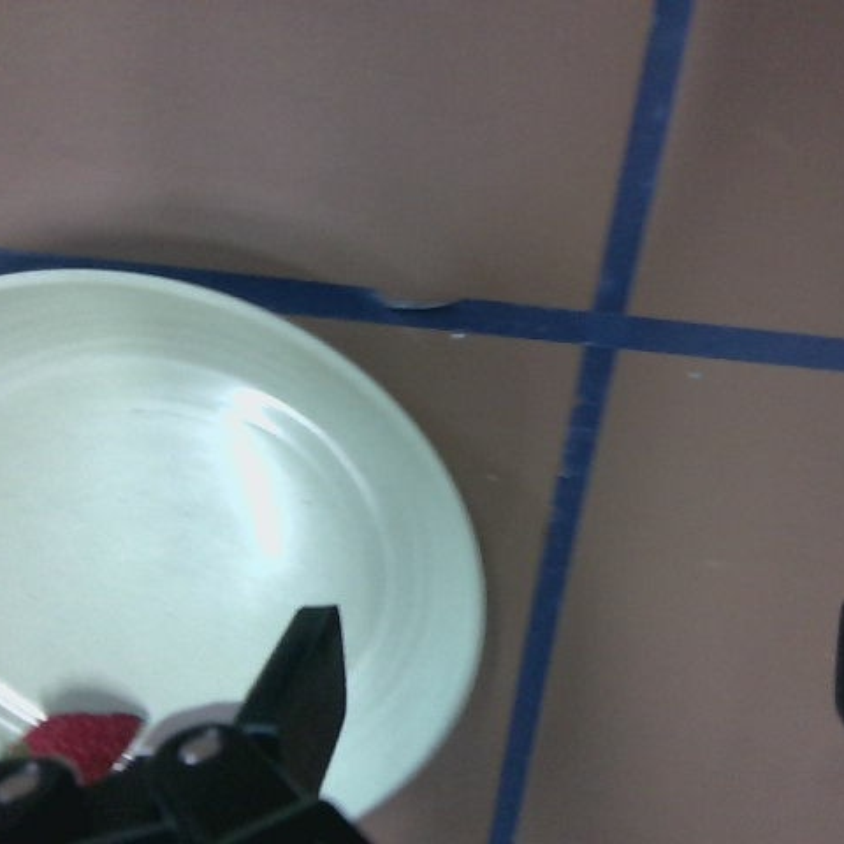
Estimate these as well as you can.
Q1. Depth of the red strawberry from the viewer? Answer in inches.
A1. 9.8 inches

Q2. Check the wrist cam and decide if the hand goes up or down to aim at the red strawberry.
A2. Down

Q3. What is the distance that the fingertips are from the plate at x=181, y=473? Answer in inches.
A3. 5.2 inches

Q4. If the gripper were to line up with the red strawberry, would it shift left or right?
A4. Left

